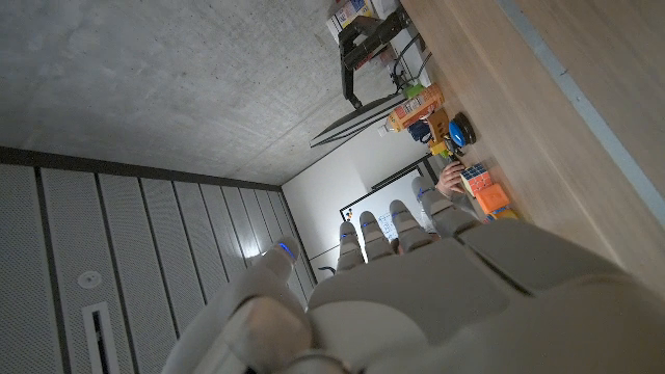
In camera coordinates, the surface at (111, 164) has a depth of 1.3 metres.
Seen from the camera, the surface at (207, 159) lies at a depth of 1.7 metres.
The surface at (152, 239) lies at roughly 1.3 metres from the camera.
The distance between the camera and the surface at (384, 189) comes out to 2.0 metres.
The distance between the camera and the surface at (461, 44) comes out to 0.4 metres.
